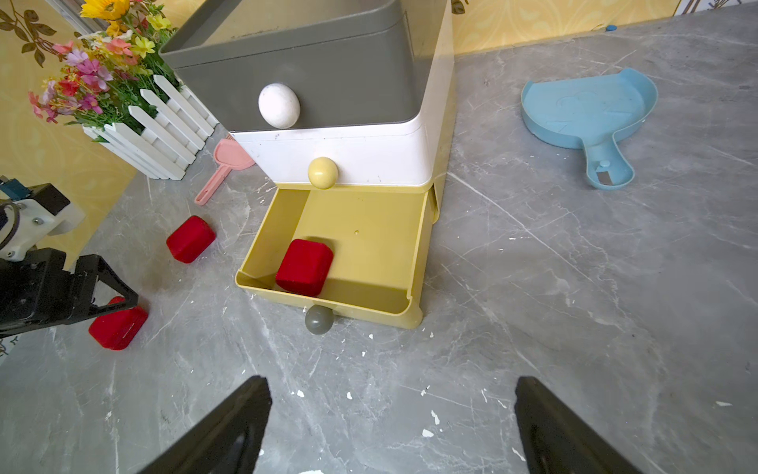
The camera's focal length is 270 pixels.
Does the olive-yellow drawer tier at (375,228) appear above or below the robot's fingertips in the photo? Above.
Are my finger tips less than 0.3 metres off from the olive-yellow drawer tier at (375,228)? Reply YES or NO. YES.
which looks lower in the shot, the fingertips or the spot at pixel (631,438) The spot at pixel (631,438).
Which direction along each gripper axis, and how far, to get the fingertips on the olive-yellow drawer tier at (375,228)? Left 0.016 metres, then down 0.053 metres, then forward 0.246 metres.
